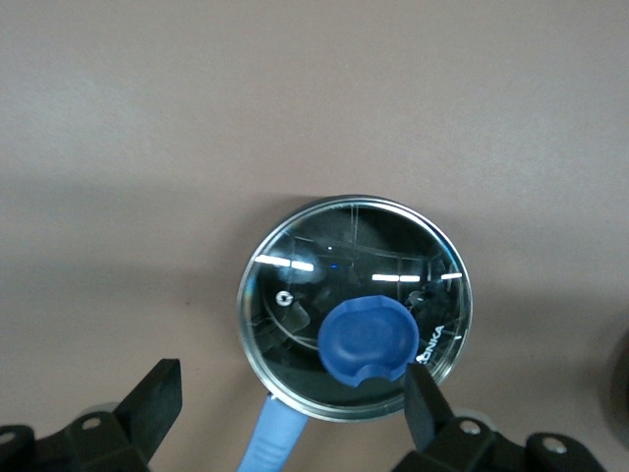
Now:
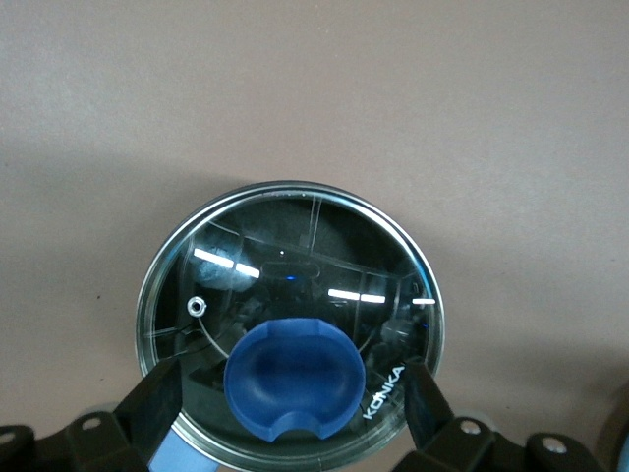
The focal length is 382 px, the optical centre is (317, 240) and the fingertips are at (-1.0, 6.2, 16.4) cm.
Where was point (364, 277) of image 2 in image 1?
[400, 262]
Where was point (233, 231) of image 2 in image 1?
[301, 238]
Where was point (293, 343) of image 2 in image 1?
[364, 314]
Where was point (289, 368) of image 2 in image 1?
[363, 332]
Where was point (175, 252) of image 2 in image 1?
[260, 260]
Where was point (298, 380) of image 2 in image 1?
[370, 341]
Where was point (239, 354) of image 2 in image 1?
[327, 326]
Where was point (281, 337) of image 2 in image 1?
[355, 311]
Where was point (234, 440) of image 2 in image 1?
[318, 397]
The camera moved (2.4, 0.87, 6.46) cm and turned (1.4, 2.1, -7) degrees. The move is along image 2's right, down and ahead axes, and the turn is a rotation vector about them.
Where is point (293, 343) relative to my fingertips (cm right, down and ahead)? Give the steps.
Match in image 1: (364, 314)
Lens distortion: small
Corrected for the turn = (364, 314) rotated by (-1.4, -2.1, 7) degrees = (340, 328)
Parallax in x = 340 − 293 = 47 px
Pixels from centre = 340 − 317 = 23 px
Depth = (focal length × move right − pixels from centre × move ahead) ÷ parallax = (382 × 2.4 − 23 × 6.46) ÷ 47 = (916.8 − 148.58) ÷ 47 = 768.22 ÷ 47 = 16.3 cm
Right of the camera = (x − centre x) × depth ÷ focal length = (293 − 317) × 16.3 ÷ 382 = -1.0 cm
Down from the camera = (y − centre y) × depth ÷ focal length = (343 − 240) × 16.3 ÷ 382 = 4.4 cm
Offset = (right, down, depth) − fingertips = (-1.0, 4.4, 16.3) − (-1.0, 6.2, 16.4) = (0.0, -1.8, -0.1) cm
Between the fingers? no
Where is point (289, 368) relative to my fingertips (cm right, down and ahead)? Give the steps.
Match in image 1: (363, 332)
Lens distortion: small
Corrected for the turn = (363, 332) rotated by (-1.4, -2.1, 7) degrees = (337, 346)
Parallax in x = 337 − 289 = 48 px
Pixels from centre = 337 − 317 = 20 px
Depth = (focal length × move right − pixels from centre × move ahead) ÷ parallax = (382 × 2.4 − 20 × 6.46) ÷ 48 = (916.8 − 129.2) ÷ 48 = 787.6 ÷ 48 = 16.4 cm
Right of the camera = (x − centre x) × depth ÷ focal length = (289 − 317) × 16.4 ÷ 382 = -1.2 cm
Down from the camera = (y − centre y) × depth ÷ focal length = (368 − 240) × 16.4 ÷ 382 = 5.5 cm
Offset = (right, down, depth) − fingertips = (-1.2, 5.5, 16.4) − (-1.0, 6.2, 16.4) = (-0.2, -0.7, 0.0) cm
Between the fingers? yes
